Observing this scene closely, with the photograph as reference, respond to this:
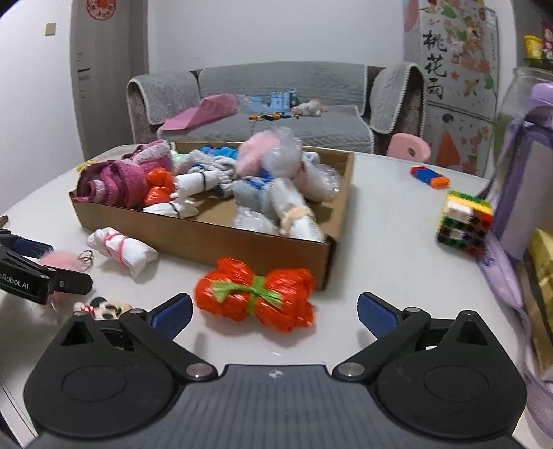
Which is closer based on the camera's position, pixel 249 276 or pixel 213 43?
pixel 249 276

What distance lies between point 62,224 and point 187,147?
248mm

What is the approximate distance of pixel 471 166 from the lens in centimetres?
109.4

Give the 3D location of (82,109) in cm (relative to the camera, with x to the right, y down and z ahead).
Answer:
(-134.5, -88.8, 126.4)

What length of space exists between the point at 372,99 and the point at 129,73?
1903 millimetres

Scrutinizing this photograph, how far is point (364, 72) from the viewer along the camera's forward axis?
51.66 inches

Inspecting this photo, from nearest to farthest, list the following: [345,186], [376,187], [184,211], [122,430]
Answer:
[122,430]
[345,186]
[184,211]
[376,187]

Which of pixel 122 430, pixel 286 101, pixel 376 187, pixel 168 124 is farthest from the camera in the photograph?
pixel 286 101

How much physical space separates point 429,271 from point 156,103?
5.146ft

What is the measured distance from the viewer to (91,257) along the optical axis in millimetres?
226

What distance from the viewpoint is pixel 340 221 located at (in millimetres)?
177

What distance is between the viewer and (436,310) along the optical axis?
16.9 cm

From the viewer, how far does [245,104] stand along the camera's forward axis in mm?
1365

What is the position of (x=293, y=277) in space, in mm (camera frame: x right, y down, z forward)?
(11, 24, 148)

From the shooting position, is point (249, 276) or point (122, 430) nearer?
point (122, 430)

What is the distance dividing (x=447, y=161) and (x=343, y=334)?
1404mm

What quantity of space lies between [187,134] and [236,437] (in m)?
1.417

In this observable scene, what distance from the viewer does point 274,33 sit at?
1.403 m

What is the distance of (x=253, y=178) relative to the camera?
0.272 meters

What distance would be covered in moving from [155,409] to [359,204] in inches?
12.22

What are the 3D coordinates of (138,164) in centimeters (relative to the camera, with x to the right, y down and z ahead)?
(-17.7, -9.3, 29.5)

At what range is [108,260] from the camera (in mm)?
225

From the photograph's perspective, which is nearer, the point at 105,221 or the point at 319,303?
the point at 319,303
